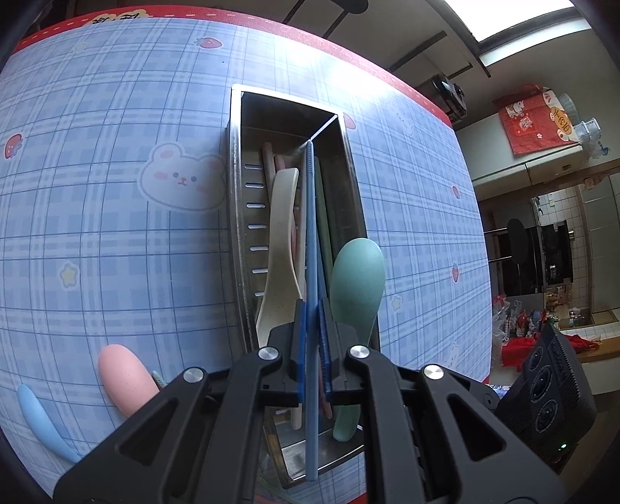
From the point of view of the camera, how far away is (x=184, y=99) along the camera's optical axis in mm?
151

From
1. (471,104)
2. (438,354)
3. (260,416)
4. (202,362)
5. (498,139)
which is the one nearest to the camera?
(260,416)

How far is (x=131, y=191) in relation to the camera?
4.92 inches

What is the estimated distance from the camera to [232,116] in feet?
0.427

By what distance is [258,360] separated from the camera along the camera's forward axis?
0.073 metres

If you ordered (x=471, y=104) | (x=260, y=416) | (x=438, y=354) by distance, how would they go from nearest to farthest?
(x=260, y=416) < (x=438, y=354) < (x=471, y=104)

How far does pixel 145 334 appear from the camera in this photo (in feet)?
0.387

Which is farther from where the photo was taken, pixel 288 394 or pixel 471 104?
pixel 471 104

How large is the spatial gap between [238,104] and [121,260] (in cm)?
12.6

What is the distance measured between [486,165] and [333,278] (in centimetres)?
178.9

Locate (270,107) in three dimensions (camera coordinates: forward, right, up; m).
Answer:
(0.159, -0.030, 0.108)

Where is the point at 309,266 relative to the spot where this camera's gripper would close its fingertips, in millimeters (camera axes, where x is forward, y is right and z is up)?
(3, 0, 25)

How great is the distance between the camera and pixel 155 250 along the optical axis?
0.430ft

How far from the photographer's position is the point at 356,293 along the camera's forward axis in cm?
13.4

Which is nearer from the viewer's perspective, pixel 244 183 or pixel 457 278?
pixel 244 183

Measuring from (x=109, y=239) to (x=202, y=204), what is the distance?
7.0 cm

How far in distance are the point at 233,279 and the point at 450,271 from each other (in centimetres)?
30.5

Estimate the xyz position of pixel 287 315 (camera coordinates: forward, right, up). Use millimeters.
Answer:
(154, -15, -43)

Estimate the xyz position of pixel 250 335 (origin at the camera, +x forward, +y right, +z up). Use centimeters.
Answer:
(11.7, -3.1, -4.5)

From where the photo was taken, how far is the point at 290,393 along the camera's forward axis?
0.210ft

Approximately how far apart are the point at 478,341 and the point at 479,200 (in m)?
1.860

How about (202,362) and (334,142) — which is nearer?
(202,362)

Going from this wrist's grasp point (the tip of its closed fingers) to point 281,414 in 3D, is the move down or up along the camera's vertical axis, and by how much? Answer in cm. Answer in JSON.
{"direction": "down", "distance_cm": 9.3}

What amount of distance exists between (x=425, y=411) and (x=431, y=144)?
43.1cm

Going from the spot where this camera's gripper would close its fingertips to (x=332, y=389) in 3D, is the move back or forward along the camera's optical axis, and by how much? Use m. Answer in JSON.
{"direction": "back", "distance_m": 0.065}

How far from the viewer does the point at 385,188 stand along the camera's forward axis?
259 mm

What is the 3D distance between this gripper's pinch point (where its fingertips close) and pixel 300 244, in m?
0.052
